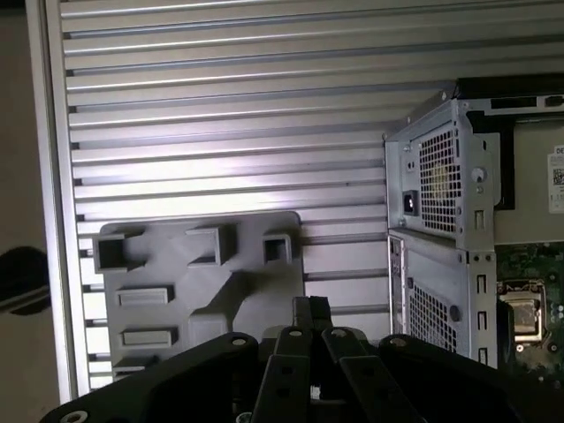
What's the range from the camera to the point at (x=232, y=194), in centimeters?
37.7 centimeters.

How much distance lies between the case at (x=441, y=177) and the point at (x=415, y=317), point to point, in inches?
4.8 inches.

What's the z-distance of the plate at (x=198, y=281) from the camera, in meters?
0.373 meters.

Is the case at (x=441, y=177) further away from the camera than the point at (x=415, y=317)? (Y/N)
N.

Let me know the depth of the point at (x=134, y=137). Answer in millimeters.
379 millimeters.

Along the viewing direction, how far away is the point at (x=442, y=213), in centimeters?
25.5 centimeters.

